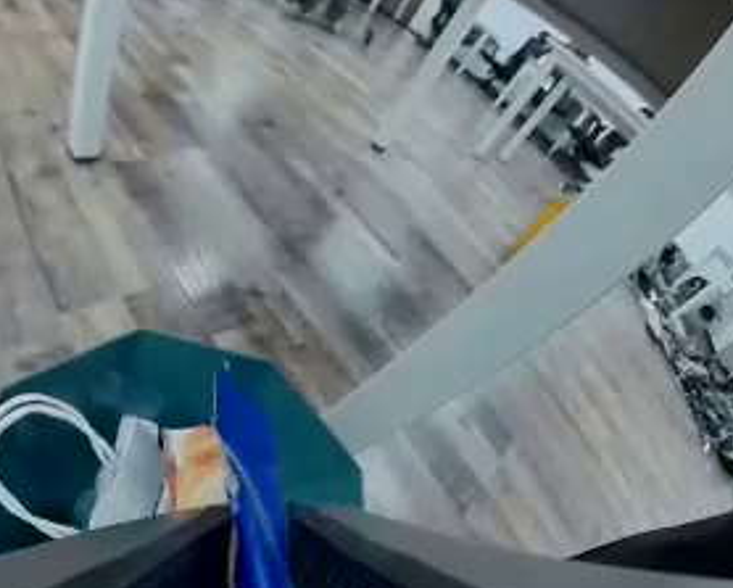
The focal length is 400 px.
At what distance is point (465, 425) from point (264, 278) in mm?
512

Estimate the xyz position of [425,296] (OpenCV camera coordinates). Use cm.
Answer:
(15.3, 0.7, 104.9)

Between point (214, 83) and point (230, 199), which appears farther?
point (214, 83)

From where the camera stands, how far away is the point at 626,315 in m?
2.337

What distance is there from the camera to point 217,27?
63.41 inches

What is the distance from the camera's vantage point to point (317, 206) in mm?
1023

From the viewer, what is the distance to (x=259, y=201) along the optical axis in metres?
0.897

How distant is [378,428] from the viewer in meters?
0.378

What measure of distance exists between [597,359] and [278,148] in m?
1.421

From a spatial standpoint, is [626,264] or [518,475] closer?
[626,264]

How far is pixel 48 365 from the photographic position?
16.11 inches

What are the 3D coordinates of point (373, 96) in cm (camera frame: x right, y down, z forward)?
(6.7, -105.2, 205.0)

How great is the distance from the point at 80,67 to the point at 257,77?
95.3cm

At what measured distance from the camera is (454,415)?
0.830m

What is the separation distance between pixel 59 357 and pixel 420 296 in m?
0.821

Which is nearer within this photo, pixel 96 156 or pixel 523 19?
pixel 96 156

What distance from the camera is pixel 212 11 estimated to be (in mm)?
1758

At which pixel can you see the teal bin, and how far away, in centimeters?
(133, 373), 23.8 centimeters
